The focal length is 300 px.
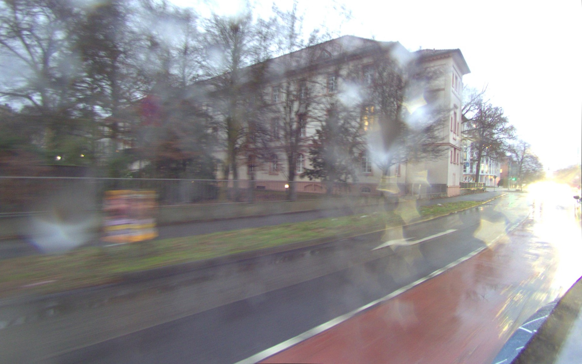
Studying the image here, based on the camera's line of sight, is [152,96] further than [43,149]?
No

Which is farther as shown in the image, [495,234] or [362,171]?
[362,171]

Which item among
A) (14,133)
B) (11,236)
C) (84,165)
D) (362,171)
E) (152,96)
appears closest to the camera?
(152,96)

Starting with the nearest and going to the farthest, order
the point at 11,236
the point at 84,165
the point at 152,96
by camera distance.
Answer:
the point at 152,96 → the point at 11,236 → the point at 84,165

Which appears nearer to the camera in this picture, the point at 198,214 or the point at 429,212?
the point at 198,214

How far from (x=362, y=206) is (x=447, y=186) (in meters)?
15.7

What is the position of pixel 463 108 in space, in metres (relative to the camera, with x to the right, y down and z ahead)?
(18.61, -7.06, 31.65)

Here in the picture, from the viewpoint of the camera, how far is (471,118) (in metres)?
33.2

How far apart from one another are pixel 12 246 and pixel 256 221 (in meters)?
5.86

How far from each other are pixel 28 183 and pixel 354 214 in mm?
11312

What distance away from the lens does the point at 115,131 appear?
352 inches

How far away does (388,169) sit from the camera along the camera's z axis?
21.4 metres

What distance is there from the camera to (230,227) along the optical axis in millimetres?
8775

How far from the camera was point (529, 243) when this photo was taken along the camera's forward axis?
755 centimetres

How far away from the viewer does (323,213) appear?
1251cm

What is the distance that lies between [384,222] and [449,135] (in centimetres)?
2133

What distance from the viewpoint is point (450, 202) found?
19.4 meters

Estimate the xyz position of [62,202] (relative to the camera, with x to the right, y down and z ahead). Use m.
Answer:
(-8.03, 0.82, 10.77)

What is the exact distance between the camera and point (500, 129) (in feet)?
100

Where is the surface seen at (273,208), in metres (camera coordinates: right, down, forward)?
(-0.55, 1.15, 11.87)

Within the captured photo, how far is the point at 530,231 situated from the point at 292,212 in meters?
7.90

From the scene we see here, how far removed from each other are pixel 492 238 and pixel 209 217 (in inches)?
327

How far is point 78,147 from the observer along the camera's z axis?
11498mm
